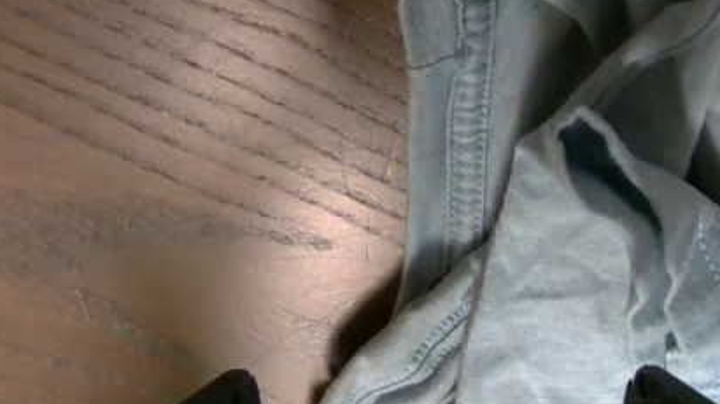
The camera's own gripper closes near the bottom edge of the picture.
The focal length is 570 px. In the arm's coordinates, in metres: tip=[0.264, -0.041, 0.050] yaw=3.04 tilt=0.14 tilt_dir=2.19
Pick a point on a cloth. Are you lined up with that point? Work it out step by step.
Cloth: at (706, 102)
Going straight down, the gripper lands at: (420, 204)
Error right in the image ≈ 0.065 m
Error up in the image ≈ 0.030 m
Image right, in the arm's axes = (cos(yaw), sin(yaw)) = (cos(3.04), sin(3.04)) = (-0.995, 0.101)
Image up, in the arm's axes = (-sin(yaw), cos(yaw)) = (-0.101, -0.995)
Move = error right * image right + error up * image up = 0.065 * (-0.995, 0.101) + 0.030 * (-0.101, -0.995) = (-0.068, -0.023) m
New position = tip + move = (0.264, -0.041) + (-0.068, -0.023) = (0.196, -0.064) m
Length of the move = sqrt((-0.068)^2 + (-0.023)^2) = 0.072 m
Lined up (within 0.02 m)? 0.072 >= 0.02, so no
